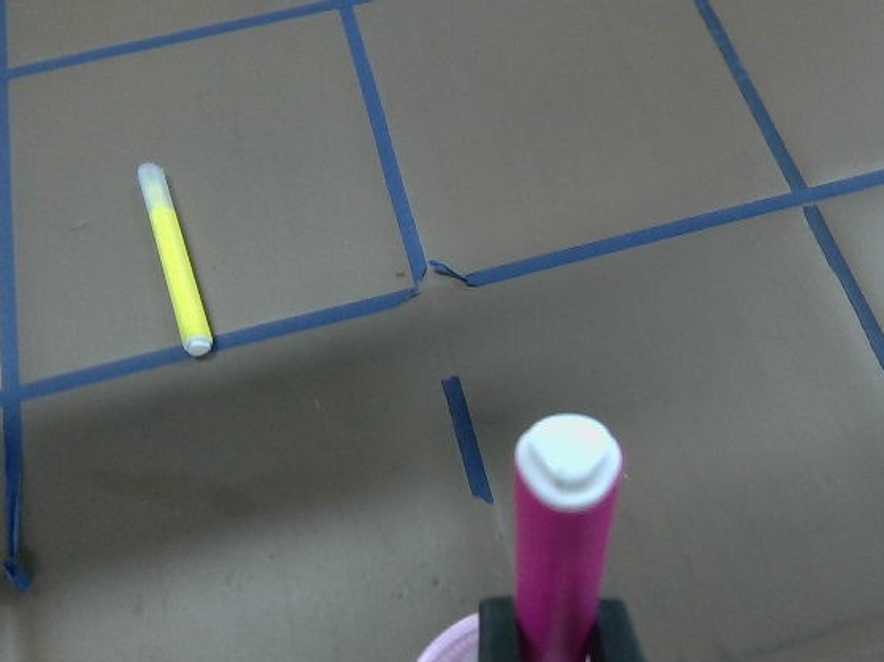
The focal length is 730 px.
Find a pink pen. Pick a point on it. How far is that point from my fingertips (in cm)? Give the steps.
Where the fingertips would meet: pixel (553, 652), depth: about 16.0 cm
Pink pen: pixel (567, 453), depth: about 10.8 cm
Forward = object depth - fingertip depth = 10.8 - 16.0 = -5.2 cm
Right of the fingertips: about -0.2 cm
Down from the fingertips: about -4.9 cm
Straight-line distance = sqrt(forward^2 + right^2 + down^2) = sqrt((-5.2)^2 + (-0.2)^2 + (-4.9)^2) = 7.1 cm
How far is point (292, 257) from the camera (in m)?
0.44
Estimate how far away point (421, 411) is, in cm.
40.4
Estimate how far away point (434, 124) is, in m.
0.48
